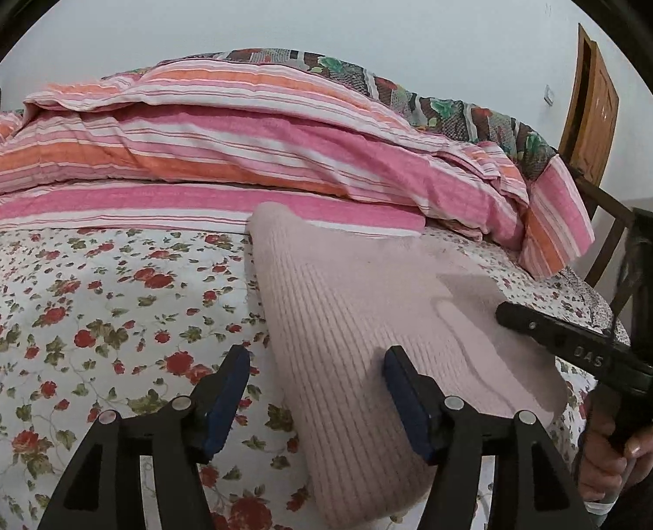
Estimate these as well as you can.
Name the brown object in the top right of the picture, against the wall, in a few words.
a wooden door or shutter

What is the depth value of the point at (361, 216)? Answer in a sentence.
The depth of the point at (361, 216) is 40.8 centimetres.

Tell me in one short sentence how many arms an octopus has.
An octopus has eight arms.

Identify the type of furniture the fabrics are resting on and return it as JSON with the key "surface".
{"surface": "bed"}

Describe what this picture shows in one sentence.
Black grippers are held over a bed with a rose-patterned sheet, where a pale pink ribbed knit item lies in front of a bunched pink and orange striped cover.

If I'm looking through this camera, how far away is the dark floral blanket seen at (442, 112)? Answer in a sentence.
The dark floral blanket seen at (442, 112) lies at roughly 52.6 centimetres from the camera.

